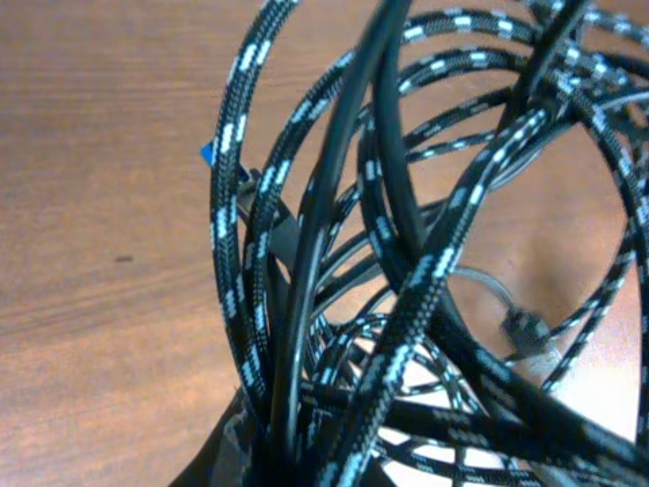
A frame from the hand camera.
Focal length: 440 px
Looking at this photo, what's the depth of the spot at x=204, y=351? A rough figure will do. Reply in plain English.
Answer: 35 centimeters from the camera.
Give me the range from the camera to the spot at x=4, y=65. A rough figure will do. Reply in plain English.
Answer: Close to 32 centimeters.
How far is the spot at x=4, y=65 away from the spot at x=587, y=361? A rough figure will do. Reply in plain English.
Answer: Looks like 63 centimeters.
Measure the spot at x=153, y=390 to the spot at x=442, y=165, straight line. A rough figure will do. Reply in plain English.
Answer: About 35 centimeters apart.
Work out how far the spot at x=153, y=390 is from the camera's viewpoint. A rough figure will do. Reply in plain English.
Answer: Roughly 34 centimeters.
For this image, determine the depth of the spot at x=415, y=176. A rough figure will do. Reply in plain English.
Answer: The camera is 45 centimeters from the spot at x=415, y=176.
